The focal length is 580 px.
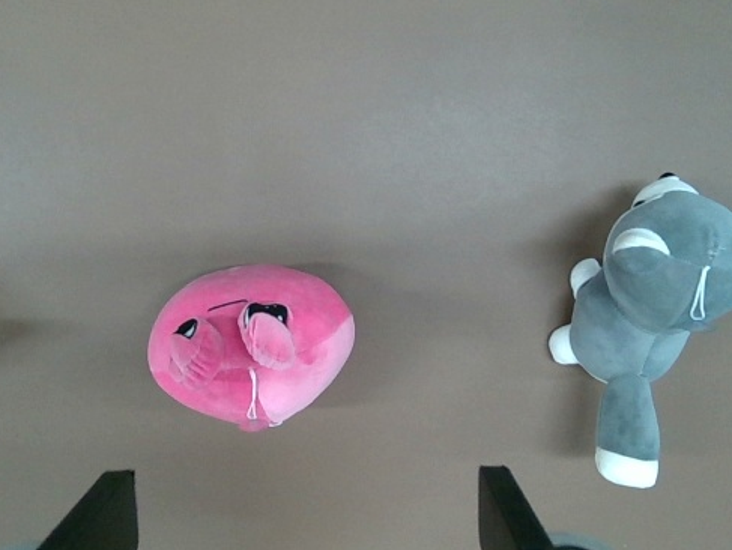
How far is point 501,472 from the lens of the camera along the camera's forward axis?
0.14 meters

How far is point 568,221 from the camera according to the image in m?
0.60

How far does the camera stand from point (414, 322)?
61.6cm

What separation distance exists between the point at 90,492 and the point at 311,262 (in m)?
0.47

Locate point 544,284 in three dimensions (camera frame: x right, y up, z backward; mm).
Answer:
(185, -10, -610)

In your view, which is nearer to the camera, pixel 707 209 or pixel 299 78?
pixel 707 209

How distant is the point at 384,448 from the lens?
25.08 inches

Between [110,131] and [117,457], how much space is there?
0.36 m

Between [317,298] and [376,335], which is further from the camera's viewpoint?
[376,335]

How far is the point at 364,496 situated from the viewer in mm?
645

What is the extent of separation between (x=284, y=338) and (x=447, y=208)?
0.25m

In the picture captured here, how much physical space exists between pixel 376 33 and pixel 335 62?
4.9cm

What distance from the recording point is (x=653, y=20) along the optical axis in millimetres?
571

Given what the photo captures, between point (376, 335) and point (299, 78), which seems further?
point (376, 335)

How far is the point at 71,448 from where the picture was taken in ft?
2.09

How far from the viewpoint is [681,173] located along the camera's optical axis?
592mm

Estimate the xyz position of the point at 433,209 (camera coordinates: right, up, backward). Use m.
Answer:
(0.069, 0.067, -0.599)

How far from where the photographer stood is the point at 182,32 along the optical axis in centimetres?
57.3

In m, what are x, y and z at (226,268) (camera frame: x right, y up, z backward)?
(-0.147, 0.007, -0.607)

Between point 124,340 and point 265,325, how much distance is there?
0.885 ft

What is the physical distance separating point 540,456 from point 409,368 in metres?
0.17
